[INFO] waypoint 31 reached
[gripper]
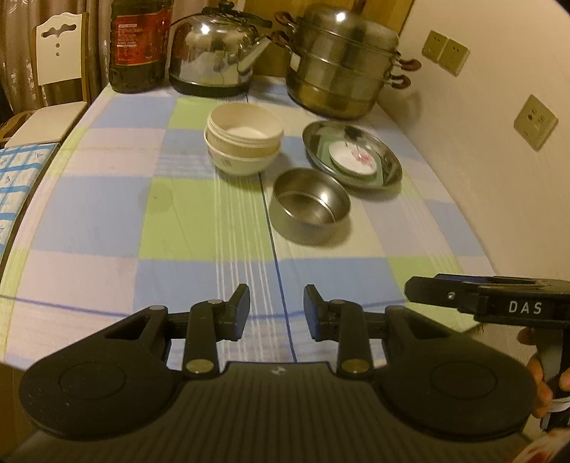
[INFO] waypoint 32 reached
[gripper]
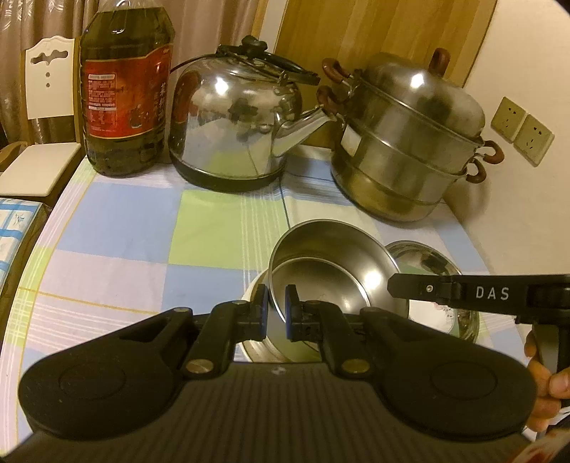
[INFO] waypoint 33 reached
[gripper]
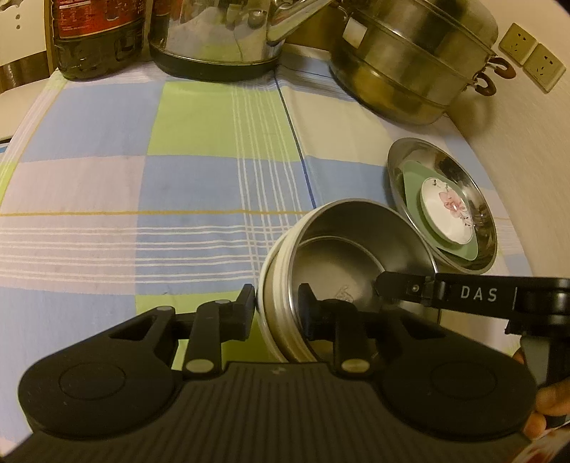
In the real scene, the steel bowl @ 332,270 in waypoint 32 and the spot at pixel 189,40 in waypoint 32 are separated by 53.1in, point to point.
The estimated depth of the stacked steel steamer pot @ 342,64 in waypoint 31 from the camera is 20.2in.
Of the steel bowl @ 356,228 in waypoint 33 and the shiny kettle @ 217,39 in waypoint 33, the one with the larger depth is the shiny kettle.
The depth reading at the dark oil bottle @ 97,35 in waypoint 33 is 8.8in.
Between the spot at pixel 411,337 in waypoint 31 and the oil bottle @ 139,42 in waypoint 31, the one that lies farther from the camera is the oil bottle @ 139,42 in waypoint 31.
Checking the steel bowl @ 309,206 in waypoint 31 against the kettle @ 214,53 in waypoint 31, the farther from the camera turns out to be the kettle.
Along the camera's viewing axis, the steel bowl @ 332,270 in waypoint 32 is 8.8in out.
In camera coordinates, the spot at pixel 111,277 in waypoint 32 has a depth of 11.0in.
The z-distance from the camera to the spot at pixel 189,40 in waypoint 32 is 40.6in.
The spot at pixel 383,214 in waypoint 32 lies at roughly 18.2in from the camera.
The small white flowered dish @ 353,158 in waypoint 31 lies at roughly 20.7in from the camera.
